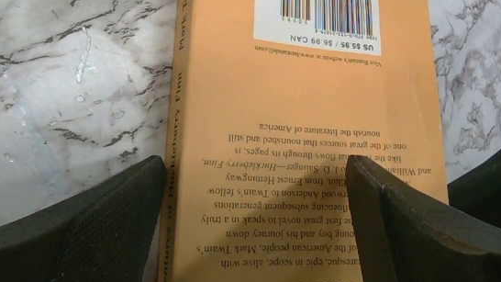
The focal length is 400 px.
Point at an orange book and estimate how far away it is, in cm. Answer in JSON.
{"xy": [306, 84], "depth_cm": 16.1}
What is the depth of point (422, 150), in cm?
16.8
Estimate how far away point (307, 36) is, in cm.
16.6
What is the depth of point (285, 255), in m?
0.14
